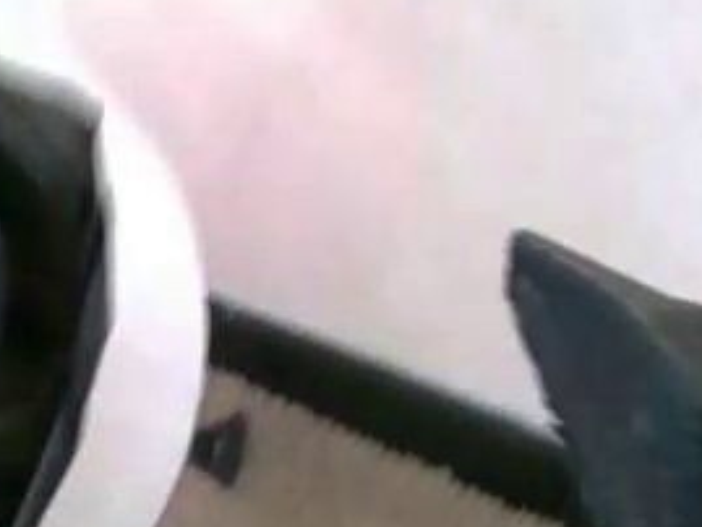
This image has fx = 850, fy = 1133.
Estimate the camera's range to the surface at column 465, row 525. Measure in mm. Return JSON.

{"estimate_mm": 550}

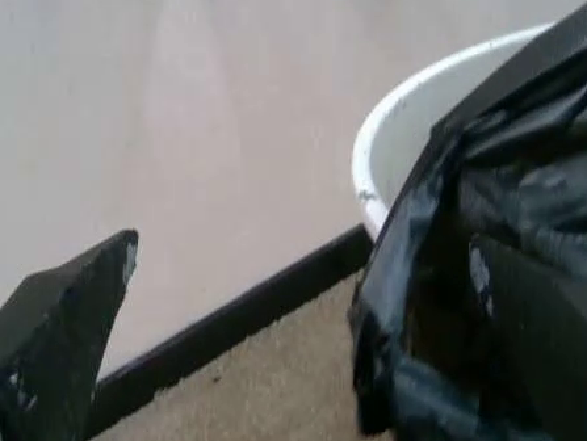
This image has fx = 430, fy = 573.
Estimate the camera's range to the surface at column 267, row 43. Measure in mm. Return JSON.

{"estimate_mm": 498}

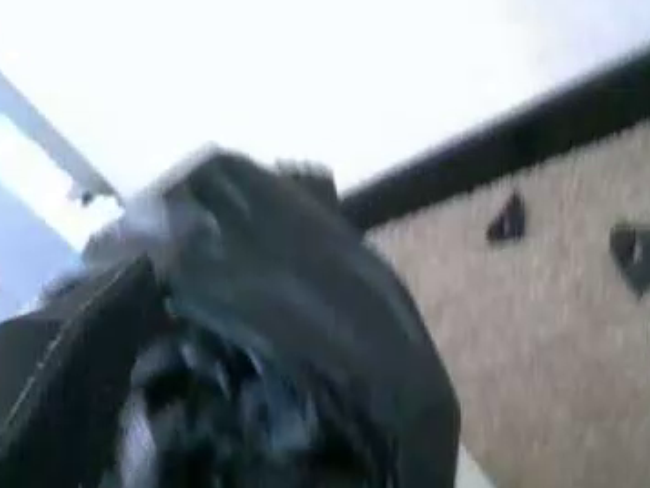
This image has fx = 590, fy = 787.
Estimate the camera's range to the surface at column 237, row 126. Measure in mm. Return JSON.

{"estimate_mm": 716}

